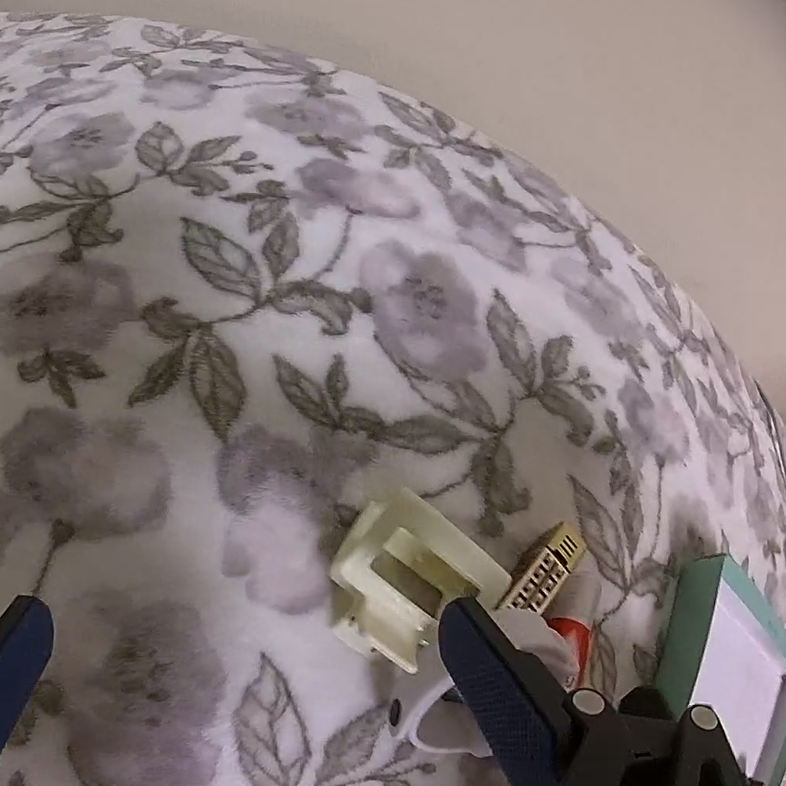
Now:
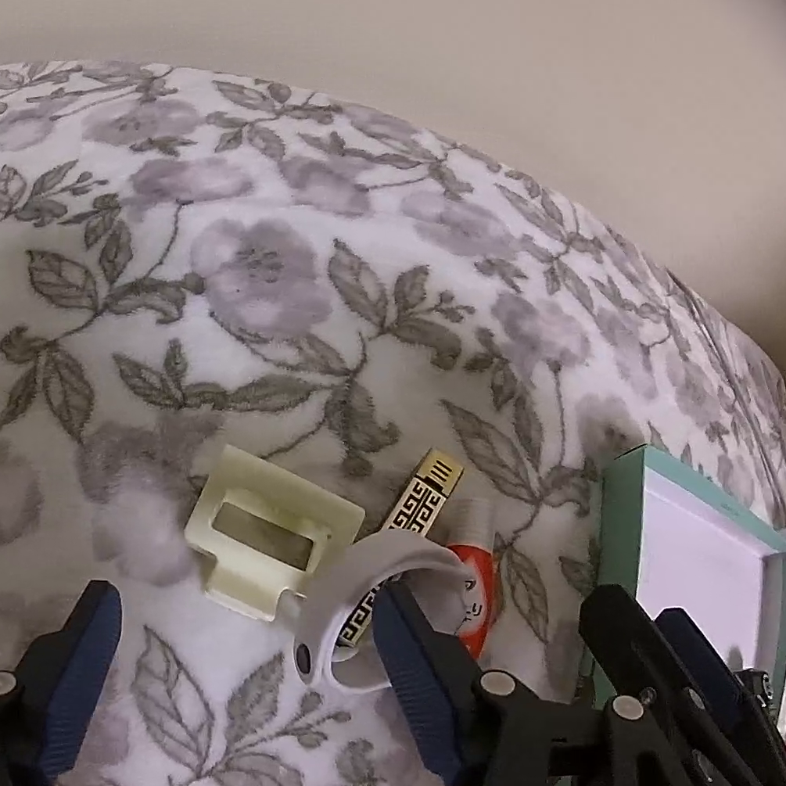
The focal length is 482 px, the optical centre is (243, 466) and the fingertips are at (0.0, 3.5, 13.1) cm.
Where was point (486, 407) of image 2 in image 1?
[604, 489]
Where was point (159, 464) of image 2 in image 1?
[307, 485]
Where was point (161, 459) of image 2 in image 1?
[310, 479]
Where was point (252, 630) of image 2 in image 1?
[366, 674]
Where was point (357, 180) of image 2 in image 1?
[515, 232]
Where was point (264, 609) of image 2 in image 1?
[406, 658]
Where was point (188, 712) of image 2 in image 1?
[285, 746]
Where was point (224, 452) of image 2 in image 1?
[400, 489]
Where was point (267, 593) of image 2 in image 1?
[406, 642]
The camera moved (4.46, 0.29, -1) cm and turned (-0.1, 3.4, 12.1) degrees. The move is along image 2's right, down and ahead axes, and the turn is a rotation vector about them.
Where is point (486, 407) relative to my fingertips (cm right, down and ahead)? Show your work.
In image 1: (604, 489)
Lens distortion: too large to triangulate
Depth ≈ 19.7 cm
Right of the camera ≈ 11.0 cm
Down from the camera ≈ -2.7 cm
Offset = (right, down, depth) − fingertips = (11.0, -2.7, 19.7) − (0.0, 3.5, 13.1) = (11.0, -6.2, 6.6) cm
If I closed now, would that point be between the fingertips? no
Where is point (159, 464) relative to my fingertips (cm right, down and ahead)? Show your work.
In image 1: (307, 485)
Lens distortion: small
Corrected for the turn = (307, 485) rotated by (0.1, -3.4, -12.1) degrees = (281, 473)
Disparity in x = 281 − 159 = 122 px
Pixels from centre = 281 − 243 = 38 px
Depth = (focal length × move right − pixels from centre × move ahead) ÷ disparity = (482 × 4.46 − 38 × (-1)) ÷ 122 = (2149.72 − (-38)) ÷ 122 = 2187.72 ÷ 122 = 17.9 cm
Right of the camera = (x − centre x) × depth ÷ focal length = (159 − 243) × 17.9 ÷ 482 = -3.1 cm
Down from the camera = (y − centre y) × depth ÷ focal length = (464 − 466) × 17.9 ÷ 482 = -0.1 cm
Offset = (right, down, depth) − fingertips = (-3.1, -0.1, 17.9) − (0.0, 3.5, 13.1) = (-3.1, -3.6, 4.8) cm
If I closed now, would that point be between the fingertips? no
